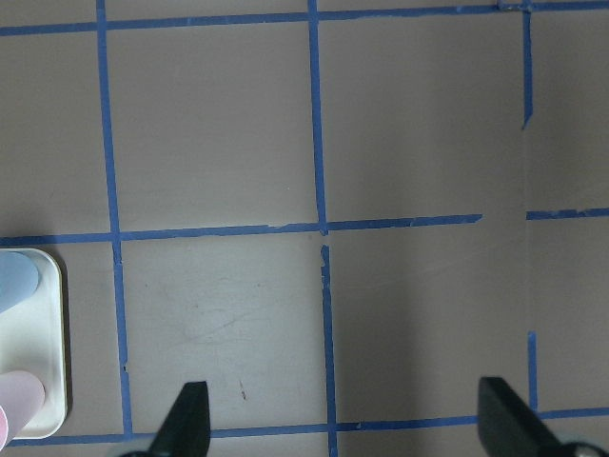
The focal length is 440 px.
The light blue cup at (17, 270) — how far ahead of the fingertips along the approach axis (mm)? A rough figure will do. Reply in plain English. Answer: Around 303 mm forward.
gripper has to go left to reach the light blue cup at (17, 270)? Yes or no? Answer: yes
